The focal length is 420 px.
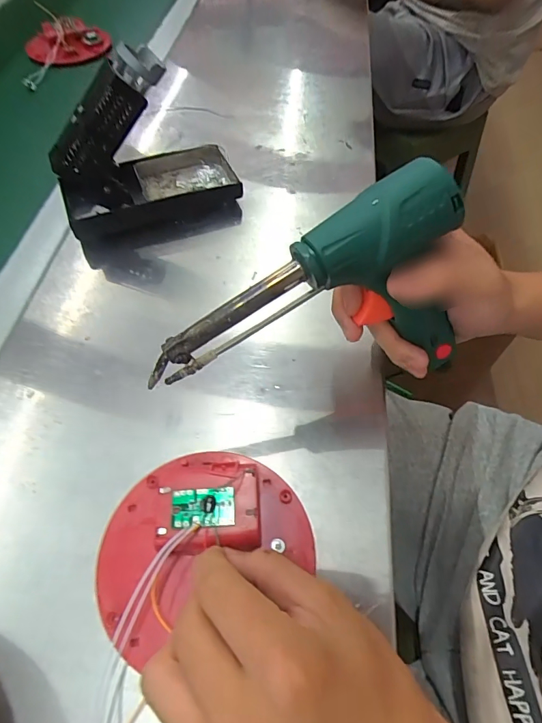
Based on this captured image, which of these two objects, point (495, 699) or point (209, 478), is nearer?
point (209, 478)

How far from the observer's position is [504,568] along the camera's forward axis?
30.9 centimetres

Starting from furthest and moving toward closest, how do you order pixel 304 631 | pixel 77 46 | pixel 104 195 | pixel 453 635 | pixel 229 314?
pixel 77 46 → pixel 104 195 → pixel 453 635 → pixel 229 314 → pixel 304 631

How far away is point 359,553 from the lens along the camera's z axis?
51.3 cm

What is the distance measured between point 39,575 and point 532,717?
1.041ft

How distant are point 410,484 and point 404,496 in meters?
0.01

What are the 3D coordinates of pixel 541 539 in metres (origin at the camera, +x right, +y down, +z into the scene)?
(0.196, 0.128, 0.305)

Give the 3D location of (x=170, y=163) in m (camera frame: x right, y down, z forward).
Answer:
(-0.106, -0.210, 0.449)

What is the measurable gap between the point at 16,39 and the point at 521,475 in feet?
2.95

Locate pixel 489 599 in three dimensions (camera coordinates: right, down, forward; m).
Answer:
(0.158, 0.172, 0.305)

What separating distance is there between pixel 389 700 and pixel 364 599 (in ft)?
1.23

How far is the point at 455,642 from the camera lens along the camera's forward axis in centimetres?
35.3

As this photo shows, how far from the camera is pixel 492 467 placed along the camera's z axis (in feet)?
1.30

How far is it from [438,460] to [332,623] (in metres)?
0.25

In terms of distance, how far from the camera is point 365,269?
0.732 ft

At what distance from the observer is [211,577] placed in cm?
18.2

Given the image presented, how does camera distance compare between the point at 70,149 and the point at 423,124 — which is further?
the point at 423,124

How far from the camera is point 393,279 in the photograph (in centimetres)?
23.1

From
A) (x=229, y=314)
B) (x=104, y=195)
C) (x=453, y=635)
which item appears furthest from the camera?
(x=104, y=195)

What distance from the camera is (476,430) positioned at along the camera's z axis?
1.448 ft

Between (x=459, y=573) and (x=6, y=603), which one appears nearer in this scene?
(x=6, y=603)

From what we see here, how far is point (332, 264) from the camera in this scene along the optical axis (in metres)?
0.22

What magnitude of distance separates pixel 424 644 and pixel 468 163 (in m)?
1.21
